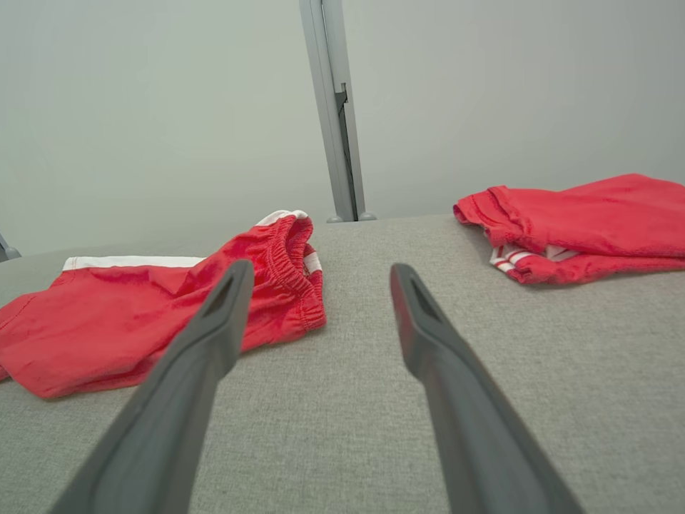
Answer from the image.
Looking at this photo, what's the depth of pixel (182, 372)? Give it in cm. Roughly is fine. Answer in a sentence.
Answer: The image puts pixel (182, 372) at a depth of 7 cm.
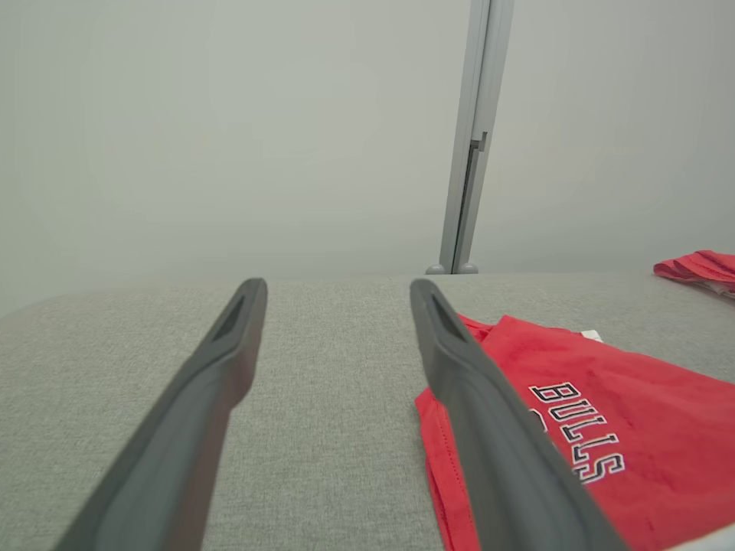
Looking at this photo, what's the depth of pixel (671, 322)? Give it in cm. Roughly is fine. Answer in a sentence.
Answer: The image puts pixel (671, 322) at a depth of 37 cm.
